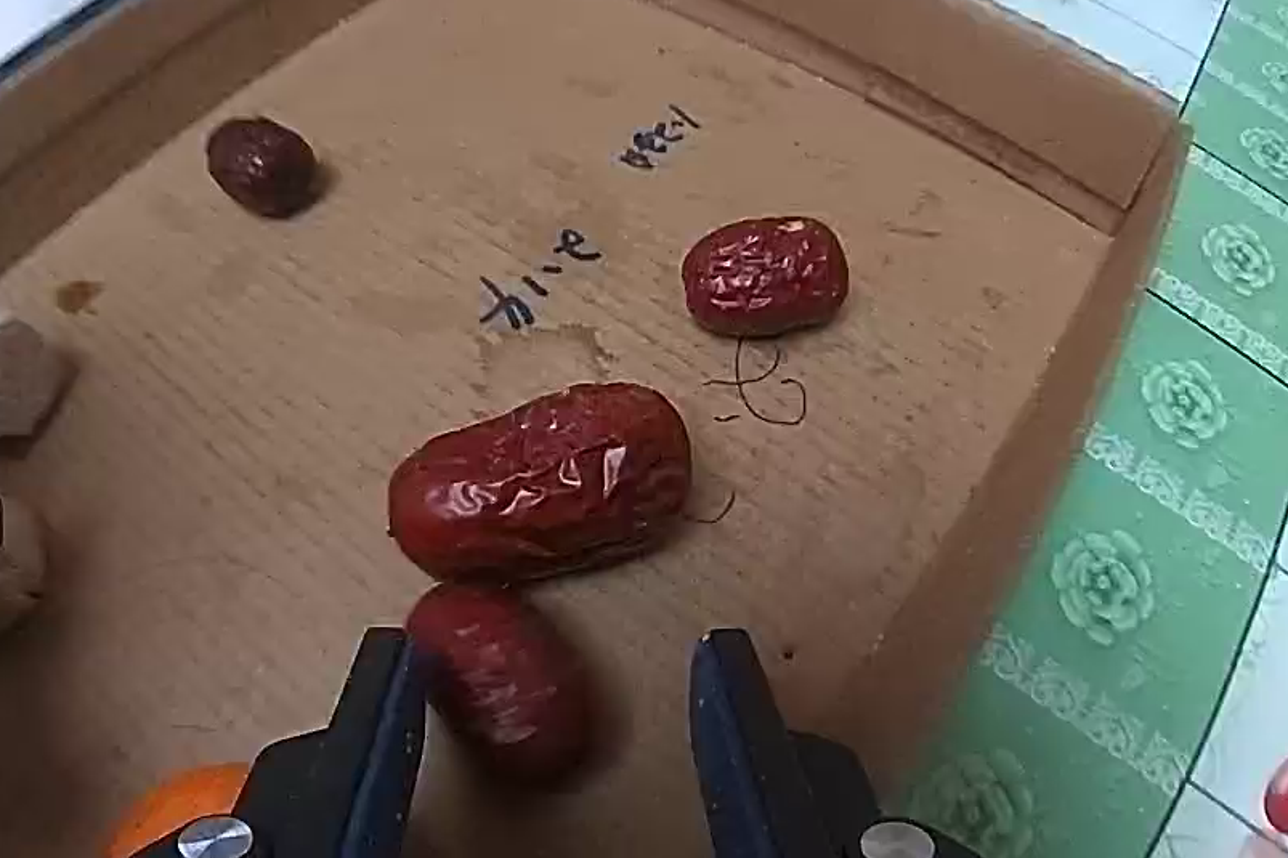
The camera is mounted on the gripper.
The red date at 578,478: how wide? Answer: 2.4 cm
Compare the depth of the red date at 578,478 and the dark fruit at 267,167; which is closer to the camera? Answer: The red date
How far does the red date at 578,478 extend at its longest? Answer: 4.4 cm
